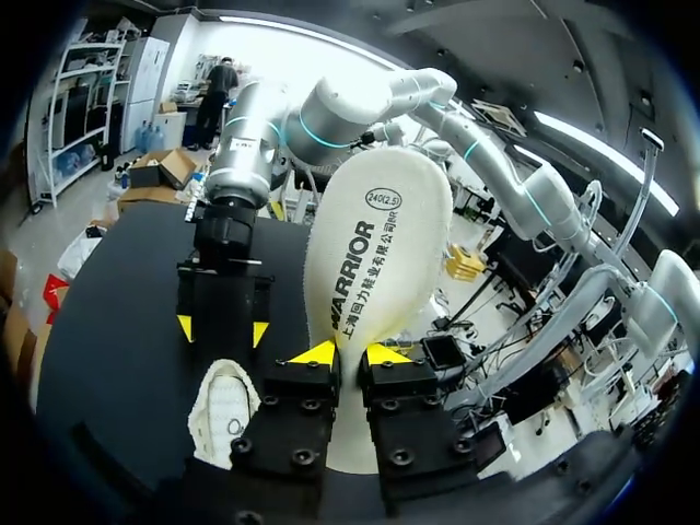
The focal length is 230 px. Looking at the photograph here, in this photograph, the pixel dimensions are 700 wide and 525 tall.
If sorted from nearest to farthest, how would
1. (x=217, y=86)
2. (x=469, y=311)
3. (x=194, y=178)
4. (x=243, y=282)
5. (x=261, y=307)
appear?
(x=261, y=307) < (x=243, y=282) < (x=194, y=178) < (x=469, y=311) < (x=217, y=86)

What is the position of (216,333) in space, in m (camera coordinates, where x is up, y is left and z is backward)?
(-0.130, 0.232, -0.332)

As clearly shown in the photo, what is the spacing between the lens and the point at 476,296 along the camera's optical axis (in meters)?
1.55

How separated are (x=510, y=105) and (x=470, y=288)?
3.55 metres

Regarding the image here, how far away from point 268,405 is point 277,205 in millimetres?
2311

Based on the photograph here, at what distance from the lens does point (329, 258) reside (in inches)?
4.05

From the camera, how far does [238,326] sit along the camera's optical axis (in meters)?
0.36

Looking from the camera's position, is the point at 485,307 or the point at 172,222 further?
the point at 485,307

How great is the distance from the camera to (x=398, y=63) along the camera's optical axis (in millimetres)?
3255

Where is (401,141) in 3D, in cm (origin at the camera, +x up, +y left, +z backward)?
(71.6, -30.9, -128.6)

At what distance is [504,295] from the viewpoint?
109.05 inches

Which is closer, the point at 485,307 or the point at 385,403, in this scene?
the point at 385,403

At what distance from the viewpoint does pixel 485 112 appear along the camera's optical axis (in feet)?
11.40

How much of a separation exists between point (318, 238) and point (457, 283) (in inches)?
109.16

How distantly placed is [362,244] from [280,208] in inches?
87.22

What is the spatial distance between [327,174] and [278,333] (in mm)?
1027

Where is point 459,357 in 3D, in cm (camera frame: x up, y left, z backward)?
(-53.9, -58.1, -106.9)

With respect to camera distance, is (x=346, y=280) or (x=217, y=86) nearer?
(x=346, y=280)

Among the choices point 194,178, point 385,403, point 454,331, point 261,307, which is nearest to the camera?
point 385,403

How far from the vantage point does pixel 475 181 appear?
528.3 centimetres

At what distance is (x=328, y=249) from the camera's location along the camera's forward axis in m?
0.10

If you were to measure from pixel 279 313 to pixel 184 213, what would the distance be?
429 millimetres

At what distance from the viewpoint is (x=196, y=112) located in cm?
277.0
